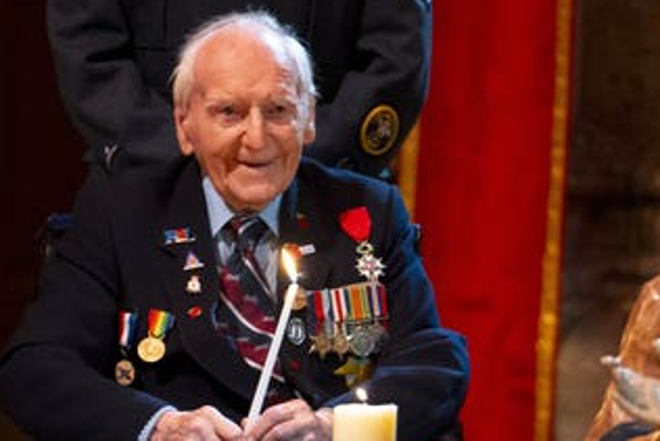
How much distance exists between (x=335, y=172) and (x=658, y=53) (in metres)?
3.36

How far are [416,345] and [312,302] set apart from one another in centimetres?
19

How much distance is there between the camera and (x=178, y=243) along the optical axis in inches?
357

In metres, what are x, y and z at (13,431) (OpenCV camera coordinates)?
(-1.17, 0.78, 22.33)

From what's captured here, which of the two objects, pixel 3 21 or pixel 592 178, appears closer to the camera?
pixel 592 178

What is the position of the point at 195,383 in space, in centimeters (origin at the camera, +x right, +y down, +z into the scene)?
(-20, 24, 898)

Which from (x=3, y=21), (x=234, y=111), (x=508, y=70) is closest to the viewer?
(x=234, y=111)

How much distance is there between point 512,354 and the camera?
11.8m

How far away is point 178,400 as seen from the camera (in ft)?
29.4

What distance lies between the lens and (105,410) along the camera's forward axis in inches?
340

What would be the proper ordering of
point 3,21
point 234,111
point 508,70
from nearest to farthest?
point 234,111 < point 508,70 < point 3,21

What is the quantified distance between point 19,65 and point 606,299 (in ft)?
35.4

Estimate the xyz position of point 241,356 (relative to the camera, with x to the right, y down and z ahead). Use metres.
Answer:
(-0.13, 0.20, 8.93)

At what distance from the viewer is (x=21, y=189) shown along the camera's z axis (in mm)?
23423

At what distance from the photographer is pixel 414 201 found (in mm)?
11843

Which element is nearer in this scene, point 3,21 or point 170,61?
point 170,61

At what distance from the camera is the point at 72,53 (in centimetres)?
979

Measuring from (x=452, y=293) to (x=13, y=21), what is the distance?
11530 millimetres

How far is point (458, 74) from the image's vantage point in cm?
1179

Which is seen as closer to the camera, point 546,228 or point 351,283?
point 351,283

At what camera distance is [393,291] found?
29.8 feet

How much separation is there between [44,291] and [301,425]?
0.78 m

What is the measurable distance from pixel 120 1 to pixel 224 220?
0.96 m
